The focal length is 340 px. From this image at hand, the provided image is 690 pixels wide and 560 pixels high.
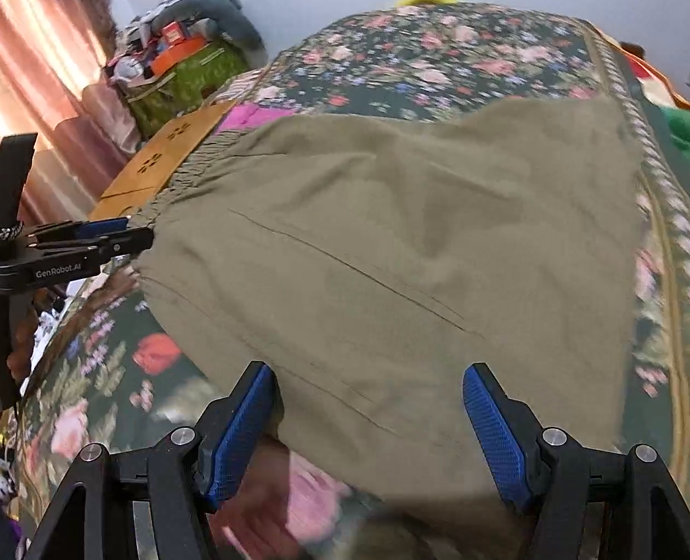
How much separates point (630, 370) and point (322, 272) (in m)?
0.155

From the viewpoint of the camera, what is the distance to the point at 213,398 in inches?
4.67

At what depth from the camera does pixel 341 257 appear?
160 millimetres

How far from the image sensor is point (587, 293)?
139 mm

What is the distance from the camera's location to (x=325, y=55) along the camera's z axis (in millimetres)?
621

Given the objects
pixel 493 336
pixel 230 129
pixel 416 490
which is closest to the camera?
pixel 416 490

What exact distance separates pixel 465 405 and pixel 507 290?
0.069m

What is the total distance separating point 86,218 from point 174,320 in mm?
1738

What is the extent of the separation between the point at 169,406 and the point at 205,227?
0.126 metres

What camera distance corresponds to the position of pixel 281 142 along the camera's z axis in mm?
262

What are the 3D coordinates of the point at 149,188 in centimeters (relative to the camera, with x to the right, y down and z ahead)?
(-43.7, -20.3, 64.7)

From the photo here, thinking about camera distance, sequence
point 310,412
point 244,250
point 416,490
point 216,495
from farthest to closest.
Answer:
1. point 244,250
2. point 310,412
3. point 416,490
4. point 216,495

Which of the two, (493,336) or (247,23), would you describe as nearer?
(493,336)

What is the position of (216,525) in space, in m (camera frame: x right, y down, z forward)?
(-0.044, 0.080, 0.084)

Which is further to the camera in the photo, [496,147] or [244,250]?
[496,147]

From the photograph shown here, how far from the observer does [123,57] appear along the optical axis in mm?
1304

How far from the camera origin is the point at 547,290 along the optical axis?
0.472ft

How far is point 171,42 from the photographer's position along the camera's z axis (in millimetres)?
1153

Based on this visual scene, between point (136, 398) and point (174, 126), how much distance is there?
0.996 metres

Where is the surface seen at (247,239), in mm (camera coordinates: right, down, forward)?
(-55, -23, 183)

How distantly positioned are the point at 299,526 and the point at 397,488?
3.3 centimetres

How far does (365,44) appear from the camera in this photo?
1.930ft

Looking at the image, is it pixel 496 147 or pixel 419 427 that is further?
pixel 496 147
